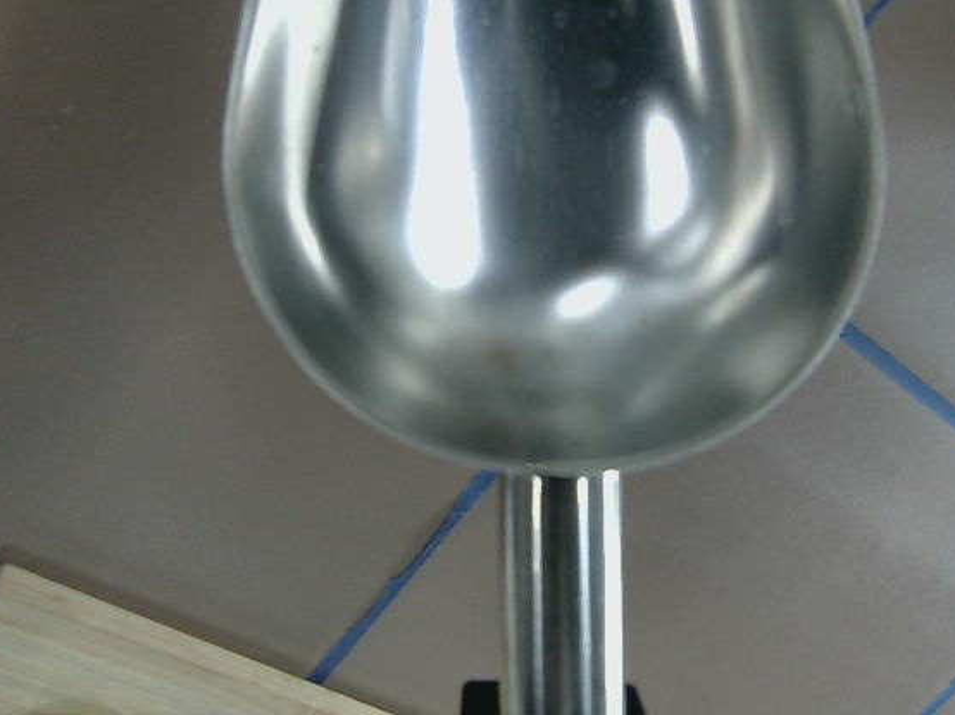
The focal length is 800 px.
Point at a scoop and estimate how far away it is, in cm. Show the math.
Pixel: (555, 147)
Opposite edges: (259, 301), (852, 301)
Span in the image = 852 - 259 = 593 px
True span ≈ 11.3 cm
Depth = focal length × true span / span in the image = 800 × 11.3 / 593 = 15.2 cm
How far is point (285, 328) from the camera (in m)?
0.143
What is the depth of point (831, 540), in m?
0.487
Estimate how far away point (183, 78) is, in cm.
32.5
